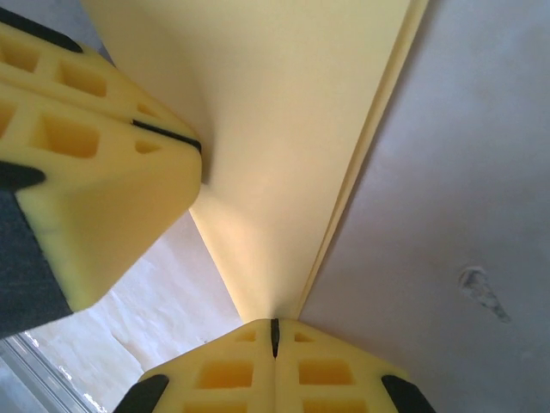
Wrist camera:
Q1. Estimate the distance between the camera and the point at <100, 249>.
(a) 6.3 cm (b) 13.3 cm
A1. a

Q2. Which is closer: the point at <181, 282>, the point at <229, 194>?
(a) the point at <181, 282> (b) the point at <229, 194>
A2. b

Q3. Tell me how far into the scene the point at <44, 322> sits, measured from the camera.
(a) 13.9 cm (b) 58.9 cm (c) 6.8 cm (d) 28.6 cm
A3. c

Q4. Estimate how far from the lens the point at <417, 186> is.
(a) 13.8 cm (b) 6.2 cm (c) 9.2 cm (d) 4.1 cm
A4. b

Q5. I want to know how far the point at <418, 313> is from the camera.
(a) 4.7 cm (b) 3.2 cm (c) 7.0 cm (d) 2.1 cm
A5. c

Q6. Is the point at <369, 333> less than 13 cm from the camera?
(a) No (b) Yes
A6. b

